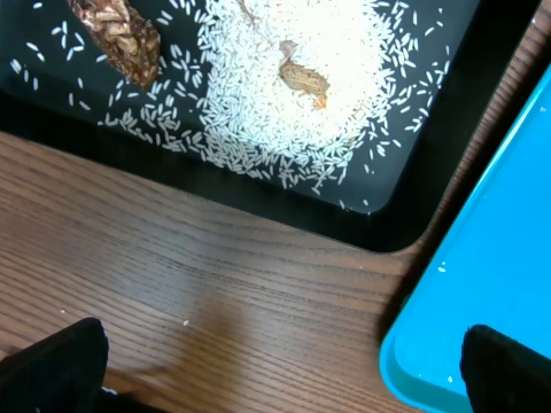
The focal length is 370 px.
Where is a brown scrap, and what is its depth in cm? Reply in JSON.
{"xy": [125, 36], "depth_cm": 18.1}
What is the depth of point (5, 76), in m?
0.21
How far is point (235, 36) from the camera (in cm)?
20.4
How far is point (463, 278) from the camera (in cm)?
25.9
